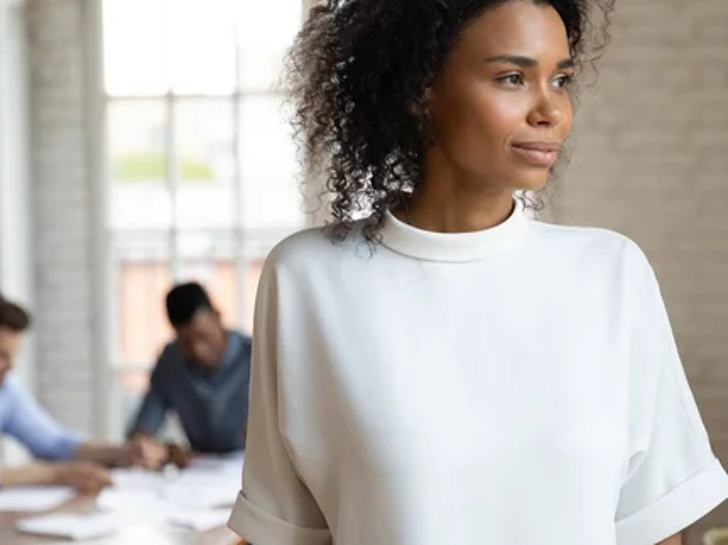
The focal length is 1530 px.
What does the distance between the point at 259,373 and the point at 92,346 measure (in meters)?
4.89

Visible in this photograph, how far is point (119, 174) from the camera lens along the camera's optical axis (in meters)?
6.18

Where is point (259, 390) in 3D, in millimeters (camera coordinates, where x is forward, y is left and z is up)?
(1384, 95, -107)

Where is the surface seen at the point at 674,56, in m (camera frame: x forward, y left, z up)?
(5.73, -1.17, 0.81)

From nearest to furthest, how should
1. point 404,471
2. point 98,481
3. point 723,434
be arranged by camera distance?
point 404,471 → point 98,481 → point 723,434

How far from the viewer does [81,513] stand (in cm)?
398

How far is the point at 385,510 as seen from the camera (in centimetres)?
128

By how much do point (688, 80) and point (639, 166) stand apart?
1.22 feet

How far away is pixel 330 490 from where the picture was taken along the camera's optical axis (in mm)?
1326

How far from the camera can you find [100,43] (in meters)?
6.08

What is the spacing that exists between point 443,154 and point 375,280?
13 centimetres

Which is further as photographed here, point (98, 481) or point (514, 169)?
point (98, 481)

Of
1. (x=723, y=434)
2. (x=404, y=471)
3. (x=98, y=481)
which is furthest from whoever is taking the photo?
(x=723, y=434)

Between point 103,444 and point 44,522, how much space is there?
102 centimetres

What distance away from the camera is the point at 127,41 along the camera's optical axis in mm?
6145

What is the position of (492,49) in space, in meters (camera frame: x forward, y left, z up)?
(1.31, -0.11, 0.19)

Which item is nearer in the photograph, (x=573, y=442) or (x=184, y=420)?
(x=573, y=442)

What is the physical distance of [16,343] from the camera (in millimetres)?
4538

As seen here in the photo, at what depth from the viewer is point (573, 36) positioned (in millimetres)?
1447

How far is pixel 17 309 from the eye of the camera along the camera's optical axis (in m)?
4.48

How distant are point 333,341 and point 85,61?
4979mm

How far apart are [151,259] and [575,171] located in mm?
1744

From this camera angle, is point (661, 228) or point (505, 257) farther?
point (661, 228)
